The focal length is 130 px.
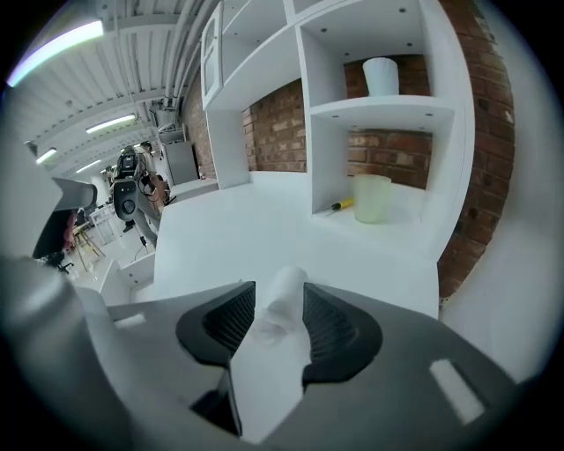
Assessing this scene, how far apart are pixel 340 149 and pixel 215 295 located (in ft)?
1.38

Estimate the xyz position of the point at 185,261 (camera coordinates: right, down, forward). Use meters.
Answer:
(-0.189, 0.082, 0.227)

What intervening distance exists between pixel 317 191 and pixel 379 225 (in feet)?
0.53

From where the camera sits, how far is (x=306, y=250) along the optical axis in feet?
0.77

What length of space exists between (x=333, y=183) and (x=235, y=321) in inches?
14.65

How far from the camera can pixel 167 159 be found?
6.153 feet

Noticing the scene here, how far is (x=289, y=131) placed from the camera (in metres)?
0.63

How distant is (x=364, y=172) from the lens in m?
0.45

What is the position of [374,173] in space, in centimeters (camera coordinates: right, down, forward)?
(35.3, -17.7, 42.8)

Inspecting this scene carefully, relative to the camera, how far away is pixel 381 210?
237mm

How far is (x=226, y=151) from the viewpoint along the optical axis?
764mm

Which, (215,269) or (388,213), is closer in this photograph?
(215,269)

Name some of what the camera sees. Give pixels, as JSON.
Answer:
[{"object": "cylinder", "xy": [279, 296]}]

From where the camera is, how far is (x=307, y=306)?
8.9 cm

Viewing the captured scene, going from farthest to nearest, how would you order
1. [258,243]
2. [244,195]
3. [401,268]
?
1. [244,195]
2. [258,243]
3. [401,268]

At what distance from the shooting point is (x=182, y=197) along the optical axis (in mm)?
1121

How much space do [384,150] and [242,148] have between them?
813 millimetres

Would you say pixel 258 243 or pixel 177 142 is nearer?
pixel 258 243
